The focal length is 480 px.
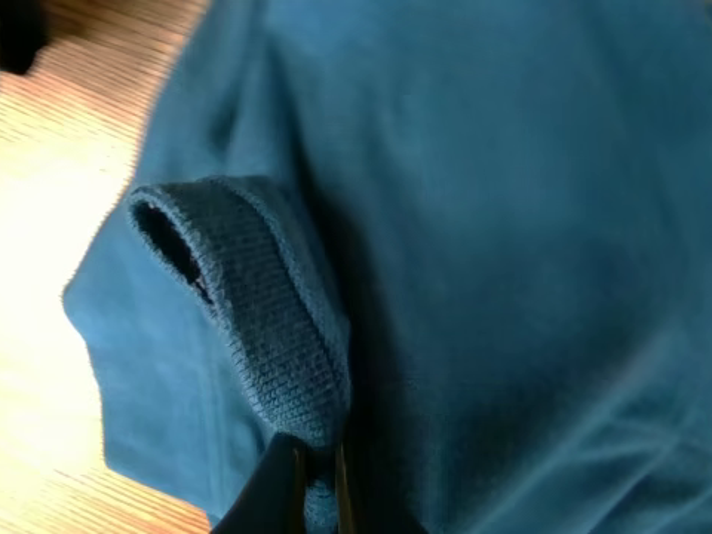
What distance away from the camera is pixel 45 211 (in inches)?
7.87

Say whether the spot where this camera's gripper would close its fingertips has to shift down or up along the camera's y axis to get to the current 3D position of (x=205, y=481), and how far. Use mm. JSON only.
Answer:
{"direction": "down", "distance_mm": 78}

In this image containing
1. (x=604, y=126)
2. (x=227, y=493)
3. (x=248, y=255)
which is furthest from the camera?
(x=227, y=493)

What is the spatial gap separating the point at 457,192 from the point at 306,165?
0.182 ft

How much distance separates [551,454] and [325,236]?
134 mm

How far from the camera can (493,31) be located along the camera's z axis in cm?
15.7

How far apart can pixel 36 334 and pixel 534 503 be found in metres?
0.254

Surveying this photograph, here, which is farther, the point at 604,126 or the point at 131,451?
the point at 131,451

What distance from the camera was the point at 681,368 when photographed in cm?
19.0

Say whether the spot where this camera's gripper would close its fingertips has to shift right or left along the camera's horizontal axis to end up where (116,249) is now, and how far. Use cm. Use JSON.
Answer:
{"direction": "left", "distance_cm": 9.7}

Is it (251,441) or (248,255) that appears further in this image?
(251,441)

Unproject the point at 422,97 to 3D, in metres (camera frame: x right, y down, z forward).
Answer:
(0.022, -0.058, 0.167)

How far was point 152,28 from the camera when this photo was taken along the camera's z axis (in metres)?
0.166

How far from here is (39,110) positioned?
0.596 feet

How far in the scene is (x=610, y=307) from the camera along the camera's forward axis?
0.185 metres

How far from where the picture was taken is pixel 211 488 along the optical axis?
246 millimetres

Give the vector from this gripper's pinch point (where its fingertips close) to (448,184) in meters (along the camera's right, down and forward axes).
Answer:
(0.040, -0.064, 0.081)

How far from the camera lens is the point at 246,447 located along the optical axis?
230 millimetres

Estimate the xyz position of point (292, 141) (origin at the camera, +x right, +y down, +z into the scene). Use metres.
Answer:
(-0.023, -0.045, 0.171)

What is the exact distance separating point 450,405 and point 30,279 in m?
0.198

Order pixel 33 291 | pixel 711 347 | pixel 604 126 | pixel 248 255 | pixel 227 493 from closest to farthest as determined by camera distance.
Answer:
pixel 248 255, pixel 604 126, pixel 711 347, pixel 33 291, pixel 227 493

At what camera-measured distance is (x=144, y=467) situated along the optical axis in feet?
0.824

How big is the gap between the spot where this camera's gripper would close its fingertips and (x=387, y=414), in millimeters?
111

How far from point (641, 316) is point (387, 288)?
0.094m

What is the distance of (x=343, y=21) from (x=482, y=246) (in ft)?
0.304

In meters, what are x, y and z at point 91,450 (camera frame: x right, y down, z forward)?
(-0.149, 0.103, 0.260)

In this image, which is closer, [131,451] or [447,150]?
[447,150]
